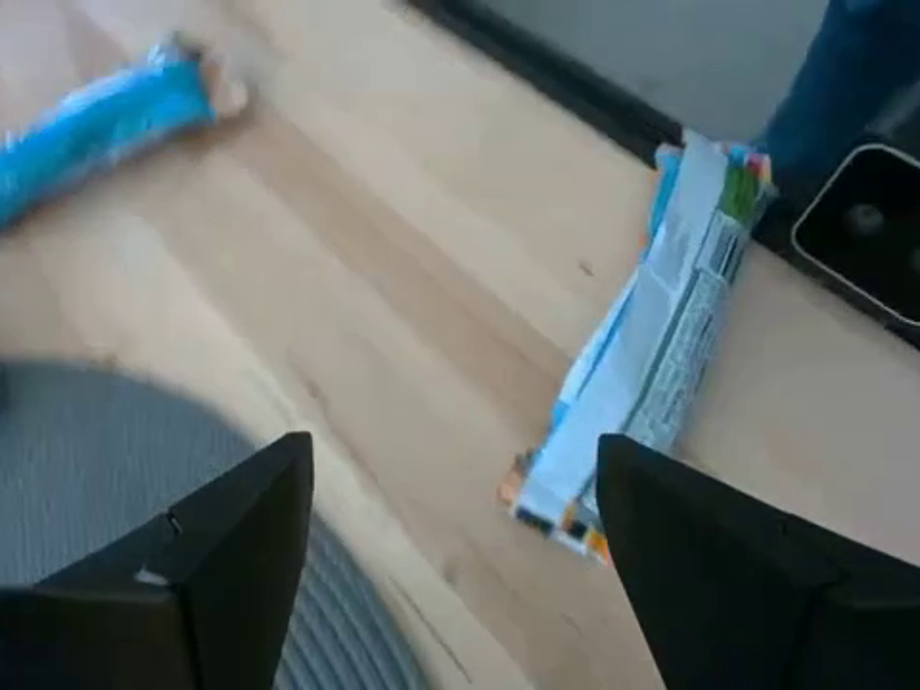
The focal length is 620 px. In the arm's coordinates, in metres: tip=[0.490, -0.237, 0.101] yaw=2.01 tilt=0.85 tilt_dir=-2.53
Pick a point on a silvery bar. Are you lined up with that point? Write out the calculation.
Silvery bar: at (650, 345)
Going straight down, the gripper lands at: (485, 538)
Gap right in the image ≈ 0.048 m
Gap up in the image ≈ 0.041 m
Image right, in the arm's axes = (cos(yaw), sin(yaw)) = (cos(2.01), sin(2.01)) = (-0.425, 0.905)
Image up, in the arm's axes = (-sin(yaw), cos(yaw)) = (-0.905, -0.425)
Move = gap right * image right + gap up * image up = 0.048 * (-0.425, 0.905) + 0.041 * (-0.905, -0.425) = (-0.058, 0.026) m
Target = tip + move = (0.490, -0.237) + (-0.058, 0.026) = (0.432, -0.211) m
Distance to move = sqrt((-0.058)^2 + 0.026^2) = 0.064 m
Lined up (within 0.02 m)? 0.064 >= 0.02, so no
